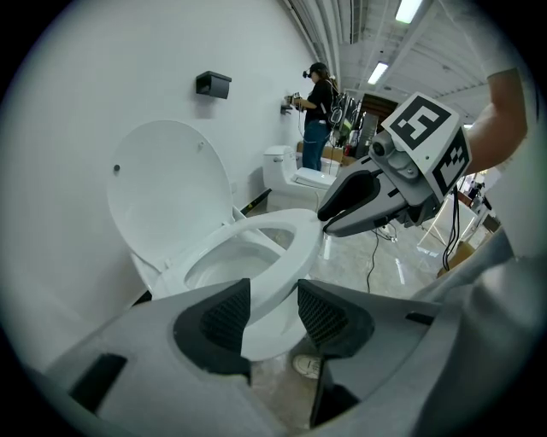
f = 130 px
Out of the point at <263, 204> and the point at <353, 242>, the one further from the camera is the point at <263, 204>.
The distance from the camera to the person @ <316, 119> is 44.1 inches.
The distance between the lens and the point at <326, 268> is 33.5 inches.
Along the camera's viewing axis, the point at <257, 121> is 39.8 inches out.
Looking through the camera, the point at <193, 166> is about 14.1 inches away.
